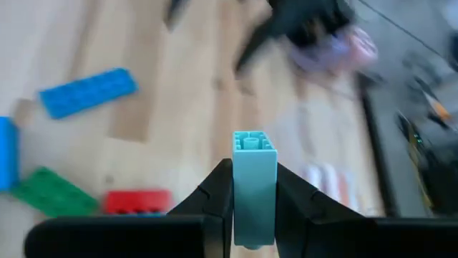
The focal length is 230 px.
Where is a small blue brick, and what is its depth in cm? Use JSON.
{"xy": [79, 95], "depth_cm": 25.8}
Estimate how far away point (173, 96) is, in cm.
32.9
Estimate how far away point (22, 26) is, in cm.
26.2
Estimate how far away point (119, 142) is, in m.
0.273
